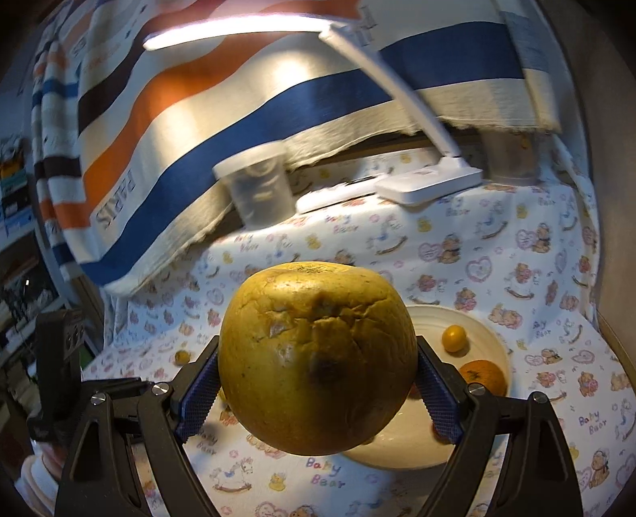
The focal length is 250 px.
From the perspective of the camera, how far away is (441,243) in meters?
0.259

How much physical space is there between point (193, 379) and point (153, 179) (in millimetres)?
324

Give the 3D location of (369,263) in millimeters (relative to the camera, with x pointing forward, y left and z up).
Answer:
(291, -62, -5)

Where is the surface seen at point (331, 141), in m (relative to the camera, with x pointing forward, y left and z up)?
(0.300, -0.017, 0.154)

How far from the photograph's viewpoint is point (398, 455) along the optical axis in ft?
0.447

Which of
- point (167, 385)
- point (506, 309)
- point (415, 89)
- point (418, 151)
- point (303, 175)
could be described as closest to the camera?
point (167, 385)

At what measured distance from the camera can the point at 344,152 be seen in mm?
364

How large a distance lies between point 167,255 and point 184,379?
0.312 meters

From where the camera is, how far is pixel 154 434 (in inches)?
1.76

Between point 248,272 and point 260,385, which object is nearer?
point 260,385

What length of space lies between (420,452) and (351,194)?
0.299m

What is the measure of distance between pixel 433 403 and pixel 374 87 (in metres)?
0.372

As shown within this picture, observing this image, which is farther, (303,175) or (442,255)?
(303,175)

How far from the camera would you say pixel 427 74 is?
187 millimetres

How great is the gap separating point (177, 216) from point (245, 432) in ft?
0.928

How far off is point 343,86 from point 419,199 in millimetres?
197

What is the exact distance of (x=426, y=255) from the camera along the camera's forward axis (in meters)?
0.270

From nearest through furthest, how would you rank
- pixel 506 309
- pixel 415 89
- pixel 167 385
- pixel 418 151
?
1. pixel 167 385
2. pixel 415 89
3. pixel 506 309
4. pixel 418 151

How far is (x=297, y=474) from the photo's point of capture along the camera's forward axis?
14.5 centimetres

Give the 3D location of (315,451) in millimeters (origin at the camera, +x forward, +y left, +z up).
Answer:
(72, 1, -73)

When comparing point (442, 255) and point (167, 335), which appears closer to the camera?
point (442, 255)

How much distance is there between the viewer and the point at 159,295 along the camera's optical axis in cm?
42.2

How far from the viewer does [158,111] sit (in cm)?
24.3
